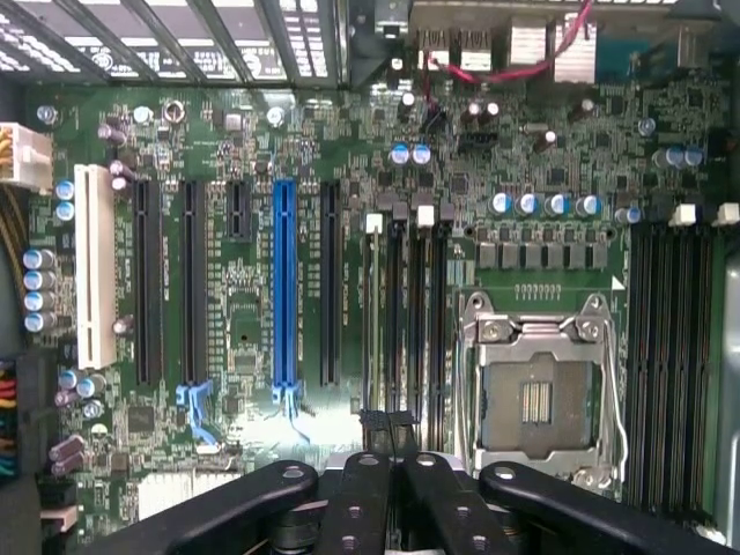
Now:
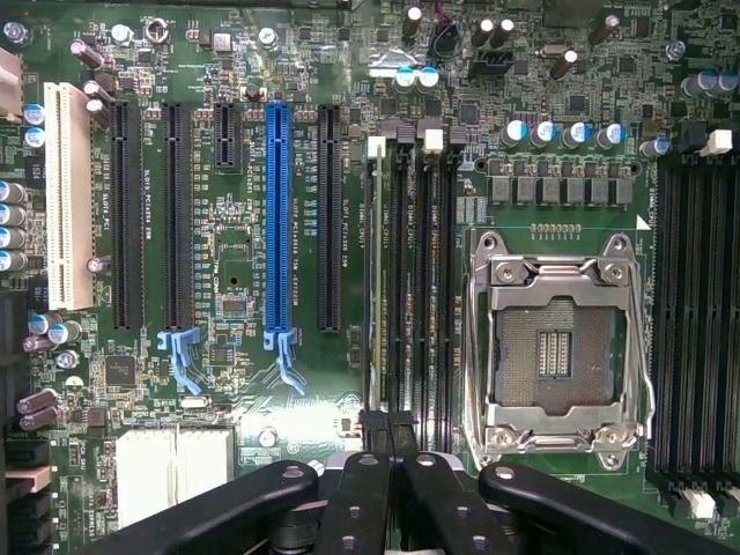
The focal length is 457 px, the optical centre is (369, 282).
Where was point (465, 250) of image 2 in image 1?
[455, 310]
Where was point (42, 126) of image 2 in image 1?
[71, 201]
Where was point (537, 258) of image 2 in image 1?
[520, 316]
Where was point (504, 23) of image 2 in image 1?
[490, 107]
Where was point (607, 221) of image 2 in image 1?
[585, 282]
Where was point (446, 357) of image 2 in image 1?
[438, 408]
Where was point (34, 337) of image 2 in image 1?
[64, 391]
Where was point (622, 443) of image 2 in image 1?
[598, 484]
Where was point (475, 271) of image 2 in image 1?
[464, 328]
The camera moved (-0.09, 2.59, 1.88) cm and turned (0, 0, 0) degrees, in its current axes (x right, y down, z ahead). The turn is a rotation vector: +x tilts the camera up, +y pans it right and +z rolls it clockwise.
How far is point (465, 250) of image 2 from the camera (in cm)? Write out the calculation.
In image 1: (455, 310)
Lens distortion: small
With the camera's turn undone = (455, 310) rotated by (0, 0, 0) degrees = (455, 310)
Shift in y = 310 - 250 = 60 px
Pixels from centre = 310 - 282 = 28 px
Depth = (focal length * move down - pixels from centre * move ahead) / shift = (457 * 2.59 - 28 * 1.88) / 60 = (1183.63 - 52.64) / 60 = 1130.99 / 60 = 18.8 cm
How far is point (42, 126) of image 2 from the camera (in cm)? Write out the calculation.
In image 1: (71, 201)
Lens distortion: small
With the camera's turn undone = (71, 201) rotated by (0, 0, 0) degrees = (71, 201)
Shift in y = 201 - 126 = 75 px
Pixels from centre = 201 - 282 = -81 px
Depth = (focal length * move down - pixels from centre * move ahead) / shift = (457 * 2.59 - (-81) * 1.88) / 75 = (1183.63 - (-152.28)) / 75 = 1335.91 / 75 = 17.8 cm
